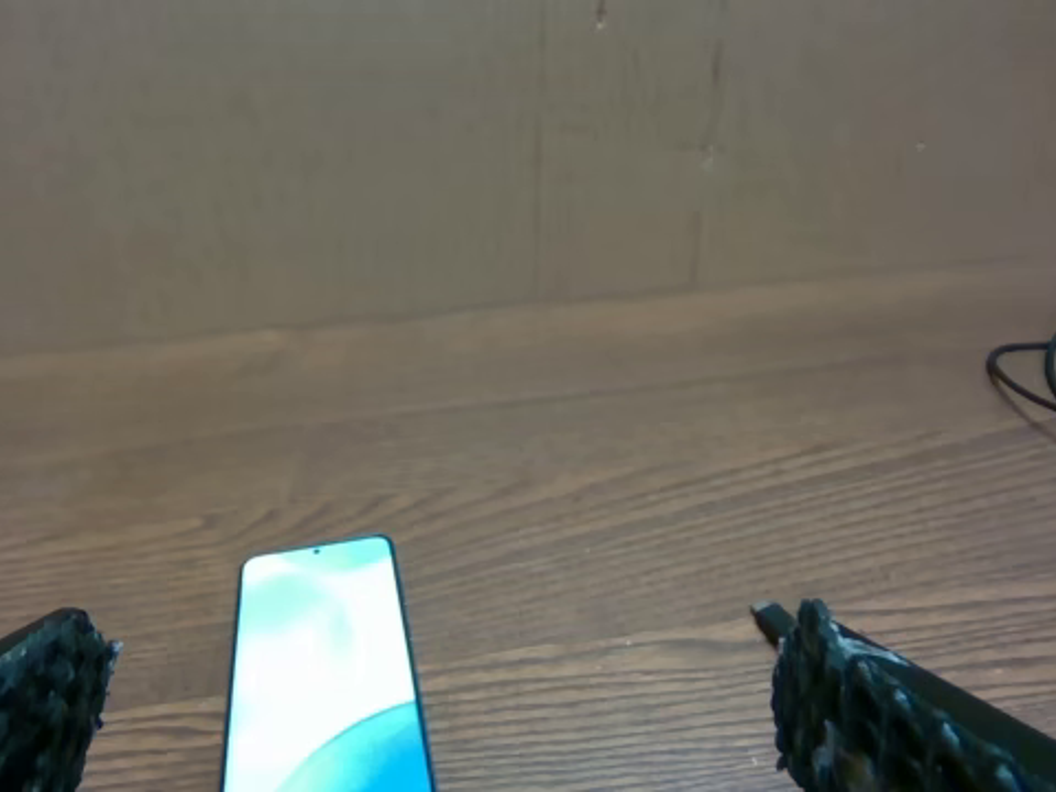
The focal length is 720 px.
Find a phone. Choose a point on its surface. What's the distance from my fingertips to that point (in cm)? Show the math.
Where the fingertips would meet: pixel (443, 650), depth ~ 9.5 cm
Phone: pixel (324, 724), depth ~ 27.0 cm
Ahead = object depth - fingertip depth = 27.0 - 9.5 = 17.5 cm
Right of the fingertips ~ -4.7 cm
Down from the fingertips ~ 9.0 cm
Total distance = sqrt(ahead**2 + right**2 + down**2) = sqrt(17.5**2 + (-4.7)**2 + 9.0**2) = 20.2 cm
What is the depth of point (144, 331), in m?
0.61
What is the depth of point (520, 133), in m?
0.57
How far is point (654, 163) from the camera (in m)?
0.60
